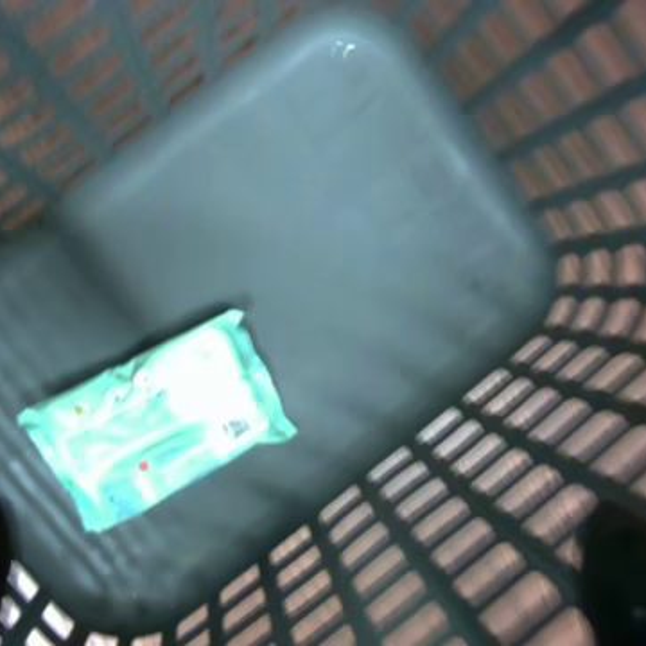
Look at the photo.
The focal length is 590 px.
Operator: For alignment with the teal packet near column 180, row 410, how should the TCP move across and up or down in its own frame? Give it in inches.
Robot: 2.3 inches left, then 4.4 inches down
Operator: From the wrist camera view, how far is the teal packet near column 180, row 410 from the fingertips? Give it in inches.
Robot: 9.2 inches
